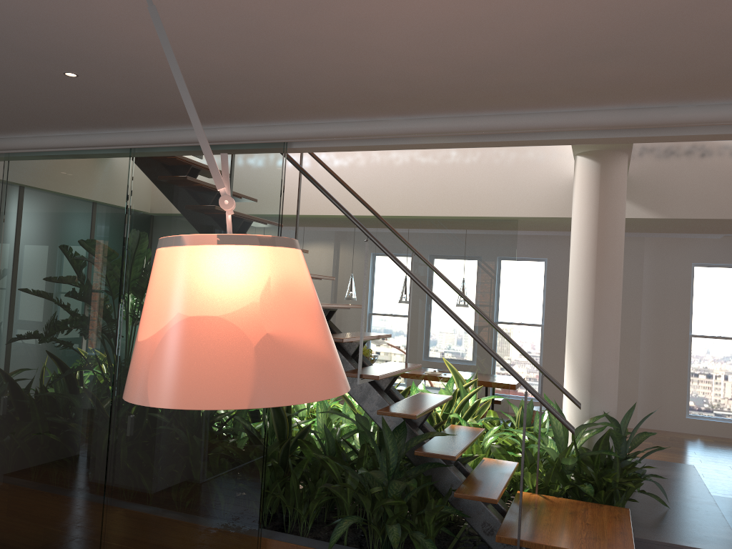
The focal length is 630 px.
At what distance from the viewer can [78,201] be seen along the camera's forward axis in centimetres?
348

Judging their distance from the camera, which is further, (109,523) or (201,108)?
(109,523)

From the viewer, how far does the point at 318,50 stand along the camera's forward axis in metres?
2.06

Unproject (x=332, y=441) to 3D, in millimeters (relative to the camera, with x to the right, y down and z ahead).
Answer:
(-192, 946, 3594)

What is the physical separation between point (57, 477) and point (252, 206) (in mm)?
1842

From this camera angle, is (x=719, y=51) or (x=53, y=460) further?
(x=53, y=460)

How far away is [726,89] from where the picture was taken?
2187 millimetres

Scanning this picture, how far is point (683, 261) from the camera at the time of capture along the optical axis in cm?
879

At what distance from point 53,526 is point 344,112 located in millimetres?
2681

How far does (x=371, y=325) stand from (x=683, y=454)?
14.3 feet

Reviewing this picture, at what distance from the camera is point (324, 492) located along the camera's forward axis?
3.21 metres

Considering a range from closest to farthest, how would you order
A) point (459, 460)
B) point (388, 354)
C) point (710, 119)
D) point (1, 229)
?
1. point (710, 119)
2. point (459, 460)
3. point (1, 229)
4. point (388, 354)

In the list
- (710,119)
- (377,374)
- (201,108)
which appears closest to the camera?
(710,119)

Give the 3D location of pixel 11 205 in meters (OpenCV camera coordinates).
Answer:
(-2.05, -0.40, 3.66)

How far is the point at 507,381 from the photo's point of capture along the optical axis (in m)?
5.04

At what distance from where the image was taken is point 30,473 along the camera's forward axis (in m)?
3.49

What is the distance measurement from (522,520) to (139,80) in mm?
2610

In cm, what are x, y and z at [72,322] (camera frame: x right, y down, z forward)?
(-160, 26, 345)

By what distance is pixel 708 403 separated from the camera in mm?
8645

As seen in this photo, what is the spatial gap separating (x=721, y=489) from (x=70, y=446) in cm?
557

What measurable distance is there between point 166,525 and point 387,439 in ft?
3.94

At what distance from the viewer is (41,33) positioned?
2059 mm

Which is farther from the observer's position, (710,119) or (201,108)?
(201,108)
